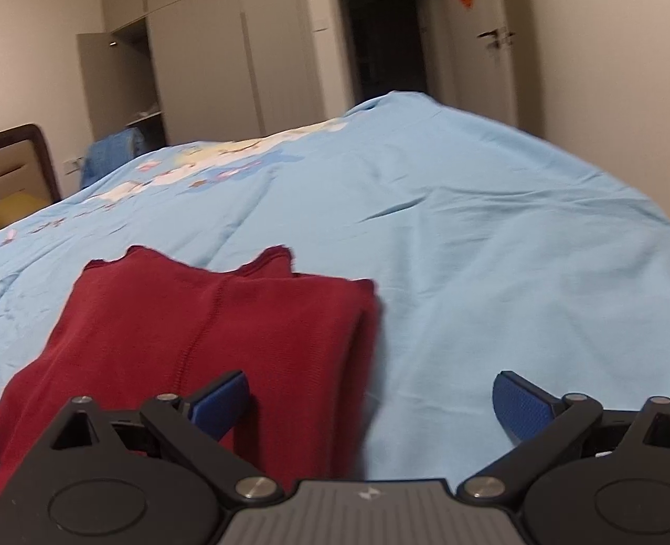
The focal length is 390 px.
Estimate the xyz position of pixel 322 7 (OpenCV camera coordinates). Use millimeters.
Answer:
(-139, -1936, 2377)

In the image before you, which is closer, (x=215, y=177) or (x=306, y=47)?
(x=215, y=177)

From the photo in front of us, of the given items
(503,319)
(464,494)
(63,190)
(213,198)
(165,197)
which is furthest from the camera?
(63,190)

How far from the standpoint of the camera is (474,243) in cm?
27.4

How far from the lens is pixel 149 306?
248 millimetres

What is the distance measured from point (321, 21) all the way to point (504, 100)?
4.830 feet

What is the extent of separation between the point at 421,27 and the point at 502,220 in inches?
169.47

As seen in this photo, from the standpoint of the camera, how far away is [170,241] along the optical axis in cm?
46.0

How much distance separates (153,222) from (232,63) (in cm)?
254.6

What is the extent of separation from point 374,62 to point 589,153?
9.151 ft

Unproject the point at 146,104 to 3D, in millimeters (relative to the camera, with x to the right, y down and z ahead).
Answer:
(-1792, -1559, 3095)

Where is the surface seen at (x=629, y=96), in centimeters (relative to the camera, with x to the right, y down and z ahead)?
(127.2, -79.6, 121.8)

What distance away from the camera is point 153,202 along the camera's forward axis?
0.747 metres

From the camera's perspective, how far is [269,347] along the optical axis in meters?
0.197

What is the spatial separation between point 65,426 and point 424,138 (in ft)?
2.127

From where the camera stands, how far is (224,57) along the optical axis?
8.390ft

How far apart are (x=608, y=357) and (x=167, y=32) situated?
133.57 inches

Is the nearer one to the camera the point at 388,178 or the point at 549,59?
the point at 388,178

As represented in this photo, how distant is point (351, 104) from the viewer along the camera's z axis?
272.5cm

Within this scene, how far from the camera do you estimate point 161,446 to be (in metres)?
0.076

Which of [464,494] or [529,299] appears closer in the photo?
[464,494]

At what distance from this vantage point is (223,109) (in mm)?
2729

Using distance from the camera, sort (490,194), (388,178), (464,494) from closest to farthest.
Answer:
(464,494) → (490,194) → (388,178)
